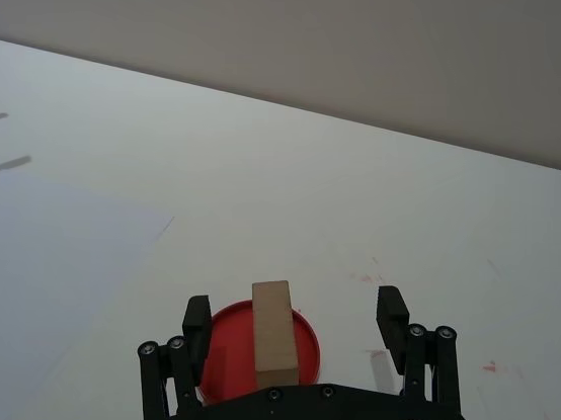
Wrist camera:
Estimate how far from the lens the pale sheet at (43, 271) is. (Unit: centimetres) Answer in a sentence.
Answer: From the lens, the pale sheet at (43, 271) is about 24.8 cm away.
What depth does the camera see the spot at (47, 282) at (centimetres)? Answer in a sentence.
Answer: In camera coordinates, the spot at (47, 282) has a depth of 24.3 cm.
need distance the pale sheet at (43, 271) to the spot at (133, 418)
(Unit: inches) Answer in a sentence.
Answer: Between the pale sheet at (43, 271) and the spot at (133, 418), the distance is 4.5 in.
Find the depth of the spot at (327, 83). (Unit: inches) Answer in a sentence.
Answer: The distance between the lens and the spot at (327, 83) is 14.9 in.
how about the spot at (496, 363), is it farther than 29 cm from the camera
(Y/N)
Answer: N.
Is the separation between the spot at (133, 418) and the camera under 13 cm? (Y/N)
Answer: N.
